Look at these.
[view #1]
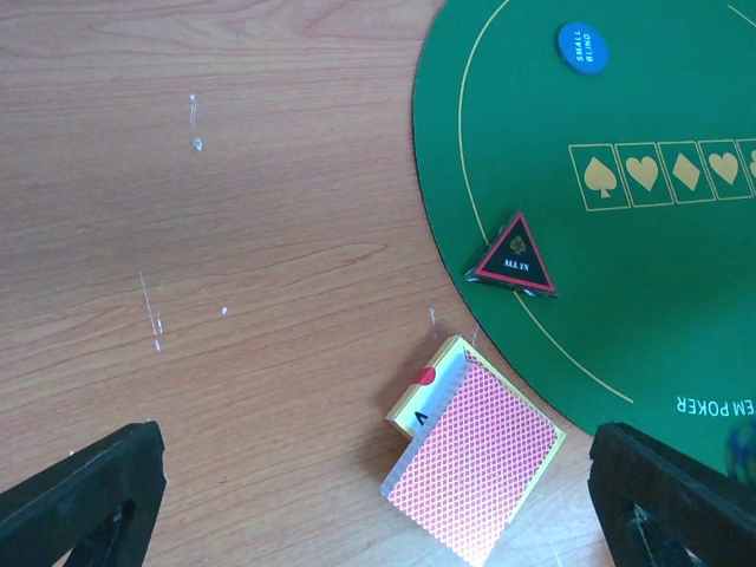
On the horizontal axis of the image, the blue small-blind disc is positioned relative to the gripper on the right.
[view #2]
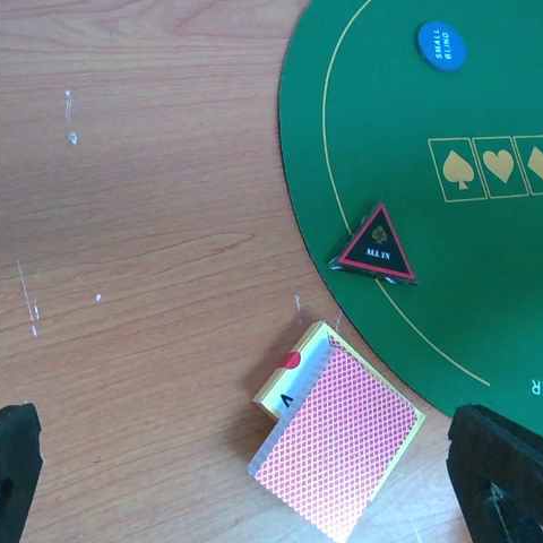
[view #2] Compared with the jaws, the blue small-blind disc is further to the right in the image.
